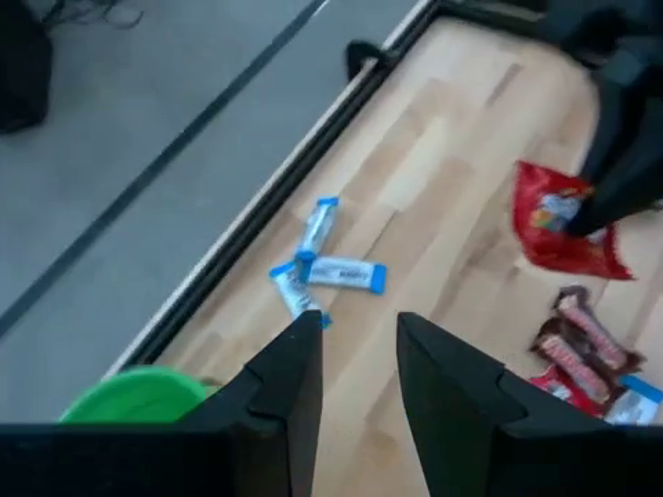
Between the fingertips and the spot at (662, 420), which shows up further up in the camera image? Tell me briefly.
The fingertips are further up in the camera image.
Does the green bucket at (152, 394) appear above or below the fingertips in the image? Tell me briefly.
The green bucket at (152, 394) appears below the fingertips in the image.
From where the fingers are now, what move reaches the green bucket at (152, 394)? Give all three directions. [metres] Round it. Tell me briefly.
Travel 0.15 metres left, 0.19 metres down and 0.22 metres forward.
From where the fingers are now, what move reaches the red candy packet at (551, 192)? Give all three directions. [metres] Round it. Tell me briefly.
Travel 0.11 metres right, 0.01 metres up and 0.13 metres forward.
